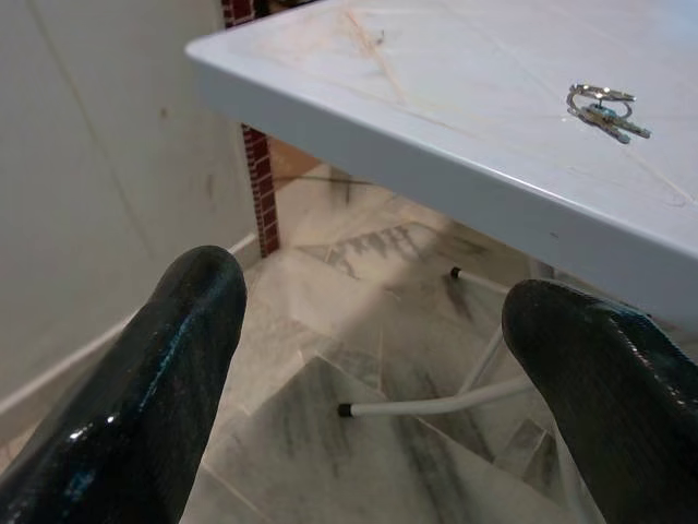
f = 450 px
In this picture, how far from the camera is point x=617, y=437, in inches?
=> 2.7 inches
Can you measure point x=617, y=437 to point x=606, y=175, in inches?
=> 8.6 inches
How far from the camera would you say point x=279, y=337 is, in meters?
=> 1.023 meters
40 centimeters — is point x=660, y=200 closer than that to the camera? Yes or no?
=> yes
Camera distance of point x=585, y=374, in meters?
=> 0.076 meters
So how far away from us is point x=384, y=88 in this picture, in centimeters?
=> 31.6 centimeters
